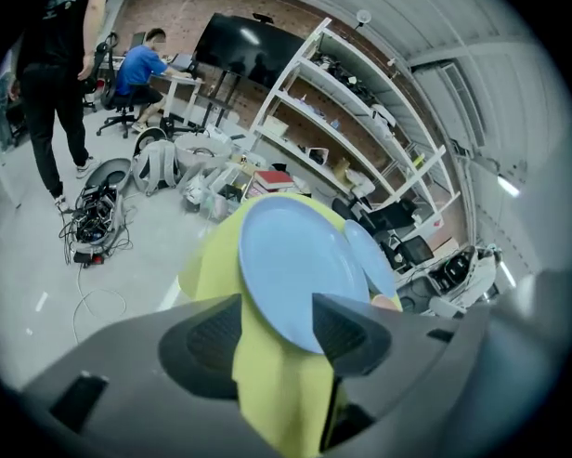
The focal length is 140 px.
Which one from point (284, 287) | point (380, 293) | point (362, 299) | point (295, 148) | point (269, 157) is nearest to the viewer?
point (284, 287)

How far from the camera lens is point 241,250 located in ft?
0.463

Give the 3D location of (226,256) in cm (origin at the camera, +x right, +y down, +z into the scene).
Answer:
(-7.0, 3.3, 15.5)

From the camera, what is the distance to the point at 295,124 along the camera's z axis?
1.715 m

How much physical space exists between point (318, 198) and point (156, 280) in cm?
213.2

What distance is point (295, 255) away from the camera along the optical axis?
22.8 cm

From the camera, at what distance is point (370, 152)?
186.2 centimetres

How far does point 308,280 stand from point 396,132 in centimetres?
266.0

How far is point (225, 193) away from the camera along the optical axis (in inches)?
34.00

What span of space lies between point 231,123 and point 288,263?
7.750 ft

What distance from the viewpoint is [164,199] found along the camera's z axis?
84.0 cm

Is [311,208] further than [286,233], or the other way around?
[311,208]

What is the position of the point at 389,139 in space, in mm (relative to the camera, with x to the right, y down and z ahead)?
(1143, -967, 1189)

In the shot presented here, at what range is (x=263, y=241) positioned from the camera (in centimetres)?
19.9

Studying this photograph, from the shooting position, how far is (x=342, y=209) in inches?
59.39

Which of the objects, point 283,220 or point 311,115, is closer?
point 283,220

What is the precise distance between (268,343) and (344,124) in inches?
93.70

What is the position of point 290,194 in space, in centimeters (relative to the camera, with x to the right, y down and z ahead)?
(1.1, -8.8, 35.1)

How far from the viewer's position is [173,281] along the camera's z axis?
614mm

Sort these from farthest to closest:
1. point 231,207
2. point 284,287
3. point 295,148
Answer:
point 295,148
point 231,207
point 284,287

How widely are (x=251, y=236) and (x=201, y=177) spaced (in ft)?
3.039

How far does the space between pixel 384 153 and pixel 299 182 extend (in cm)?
154.8
